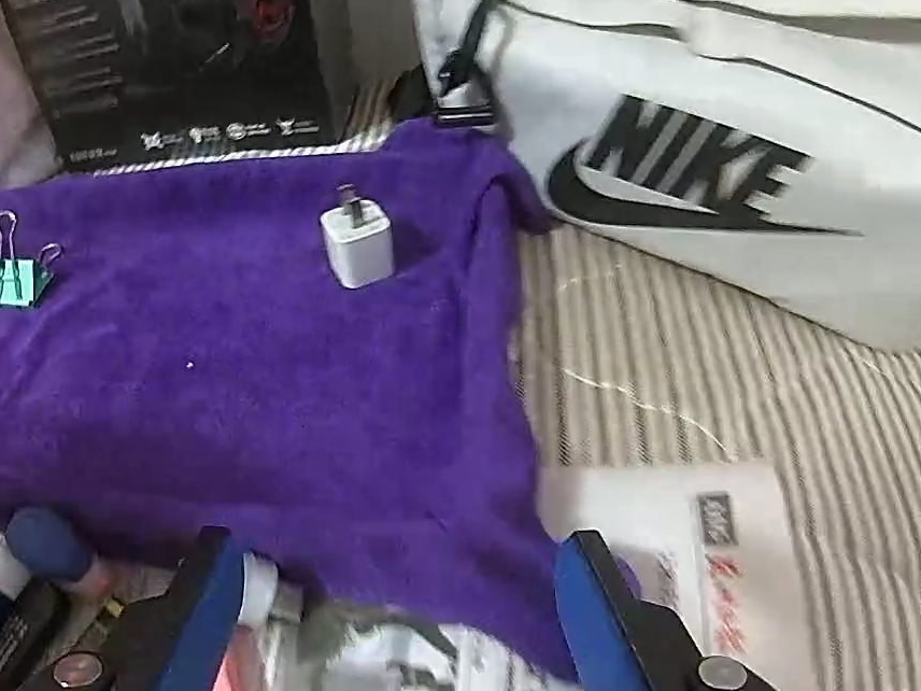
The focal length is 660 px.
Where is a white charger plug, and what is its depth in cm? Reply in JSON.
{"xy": [357, 250], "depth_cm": 29.2}
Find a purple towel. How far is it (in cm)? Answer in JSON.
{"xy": [226, 395], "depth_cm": 27.1}
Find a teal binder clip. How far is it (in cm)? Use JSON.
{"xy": [16, 282], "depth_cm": 32.5}
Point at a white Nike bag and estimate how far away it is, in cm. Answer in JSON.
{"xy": [764, 104], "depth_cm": 21.3}
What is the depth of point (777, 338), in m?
0.267
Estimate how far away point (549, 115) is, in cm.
27.0
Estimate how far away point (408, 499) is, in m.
0.230
